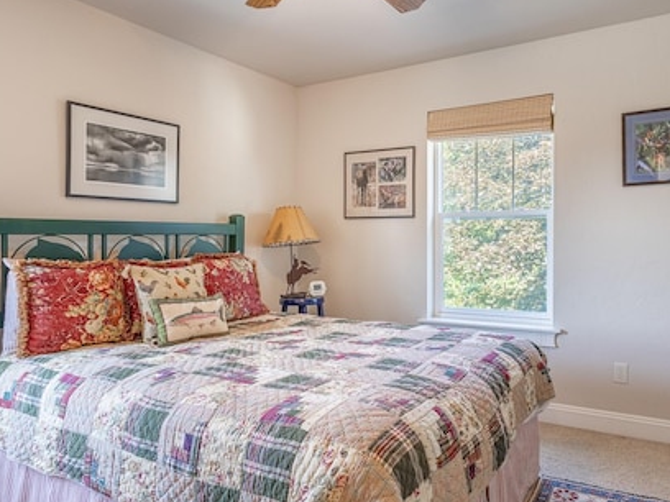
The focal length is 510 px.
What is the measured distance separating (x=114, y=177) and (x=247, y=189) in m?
1.01

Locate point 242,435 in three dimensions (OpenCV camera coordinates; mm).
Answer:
(-241, 499, 1418)

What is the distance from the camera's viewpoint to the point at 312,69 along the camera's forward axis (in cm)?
389

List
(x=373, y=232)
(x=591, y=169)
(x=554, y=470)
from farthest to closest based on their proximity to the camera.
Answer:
1. (x=373, y=232)
2. (x=591, y=169)
3. (x=554, y=470)

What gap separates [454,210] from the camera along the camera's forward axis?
3.62m

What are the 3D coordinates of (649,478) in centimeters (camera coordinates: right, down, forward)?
(158, 115, 234)

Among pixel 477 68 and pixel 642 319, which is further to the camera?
pixel 477 68

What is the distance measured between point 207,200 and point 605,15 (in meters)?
2.77

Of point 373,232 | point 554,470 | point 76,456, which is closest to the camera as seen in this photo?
point 76,456

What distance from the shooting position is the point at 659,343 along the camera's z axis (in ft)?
9.05

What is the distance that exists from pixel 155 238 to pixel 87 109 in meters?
0.80

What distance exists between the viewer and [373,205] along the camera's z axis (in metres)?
3.93

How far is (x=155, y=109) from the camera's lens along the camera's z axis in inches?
129

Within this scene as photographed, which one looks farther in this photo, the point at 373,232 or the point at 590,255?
the point at 373,232

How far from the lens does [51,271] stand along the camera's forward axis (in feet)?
8.13

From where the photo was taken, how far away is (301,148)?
4342 mm

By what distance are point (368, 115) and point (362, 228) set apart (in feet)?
2.90

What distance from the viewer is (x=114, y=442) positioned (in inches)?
67.5

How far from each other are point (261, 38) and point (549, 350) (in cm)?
273

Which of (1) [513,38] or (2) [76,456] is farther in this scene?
(1) [513,38]

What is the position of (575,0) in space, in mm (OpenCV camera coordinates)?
(1312, -1368, 2597)

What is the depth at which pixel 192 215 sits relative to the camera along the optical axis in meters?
3.52

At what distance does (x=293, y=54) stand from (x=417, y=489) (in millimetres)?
3059
